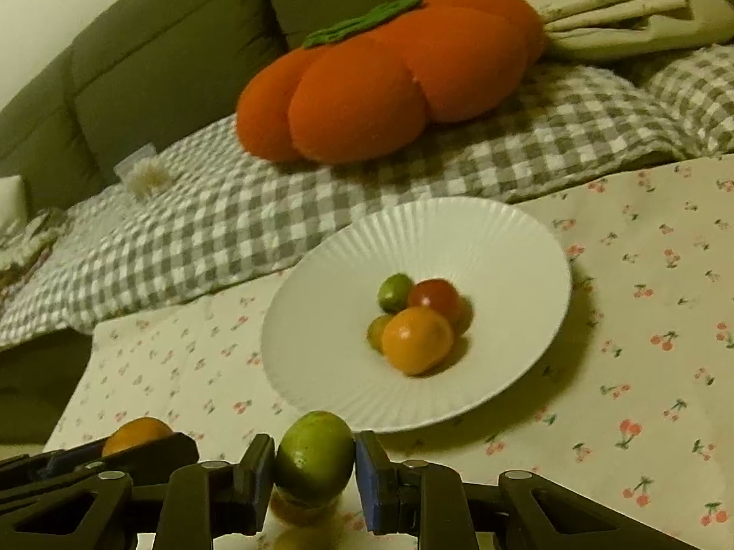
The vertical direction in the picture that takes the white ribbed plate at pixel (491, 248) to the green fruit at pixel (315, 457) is down.
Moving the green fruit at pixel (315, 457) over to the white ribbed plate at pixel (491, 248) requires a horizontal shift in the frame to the right.
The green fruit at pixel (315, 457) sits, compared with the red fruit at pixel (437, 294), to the left in the photo.
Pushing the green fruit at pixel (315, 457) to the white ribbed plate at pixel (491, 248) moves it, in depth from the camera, farther
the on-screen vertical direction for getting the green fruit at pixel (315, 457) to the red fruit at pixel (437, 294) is up
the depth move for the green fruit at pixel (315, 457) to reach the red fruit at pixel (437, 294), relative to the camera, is farther
